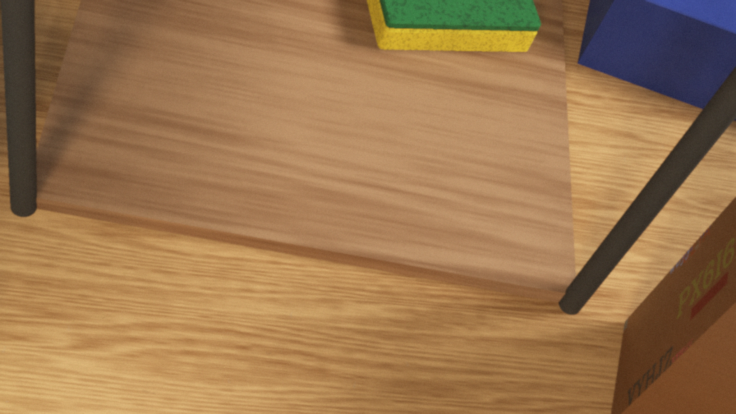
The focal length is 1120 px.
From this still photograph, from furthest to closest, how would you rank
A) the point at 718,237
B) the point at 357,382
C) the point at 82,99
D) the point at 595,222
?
the point at 595,222
the point at 82,99
the point at 357,382
the point at 718,237

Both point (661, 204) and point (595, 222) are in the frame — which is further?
point (595, 222)

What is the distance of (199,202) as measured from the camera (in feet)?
1.821

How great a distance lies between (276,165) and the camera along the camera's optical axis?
1.898 feet

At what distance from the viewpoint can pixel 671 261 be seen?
61.7 centimetres

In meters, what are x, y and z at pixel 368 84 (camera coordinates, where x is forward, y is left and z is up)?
(0.624, 0.000, 0.068)

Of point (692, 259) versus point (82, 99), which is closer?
point (692, 259)

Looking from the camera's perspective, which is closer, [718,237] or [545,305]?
[718,237]

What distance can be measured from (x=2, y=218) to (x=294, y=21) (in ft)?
0.657

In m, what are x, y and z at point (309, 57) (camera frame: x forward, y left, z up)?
(0.625, 0.033, 0.083)

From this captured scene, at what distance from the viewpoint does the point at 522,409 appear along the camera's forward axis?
1.785ft

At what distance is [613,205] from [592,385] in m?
0.116

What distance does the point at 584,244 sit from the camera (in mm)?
609

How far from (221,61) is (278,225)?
107 mm

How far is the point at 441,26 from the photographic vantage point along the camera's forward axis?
63.0 centimetres

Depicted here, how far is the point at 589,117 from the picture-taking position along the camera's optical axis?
2.174 feet

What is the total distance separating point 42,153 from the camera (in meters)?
0.550

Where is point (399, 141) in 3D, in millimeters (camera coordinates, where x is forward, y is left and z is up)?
(606, -17, 35)

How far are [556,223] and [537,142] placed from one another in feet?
0.175

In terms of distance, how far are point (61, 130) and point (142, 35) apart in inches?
3.05

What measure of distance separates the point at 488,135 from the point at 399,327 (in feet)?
0.432

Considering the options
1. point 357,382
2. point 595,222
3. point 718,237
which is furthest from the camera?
point 595,222

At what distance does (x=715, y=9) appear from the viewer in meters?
0.643
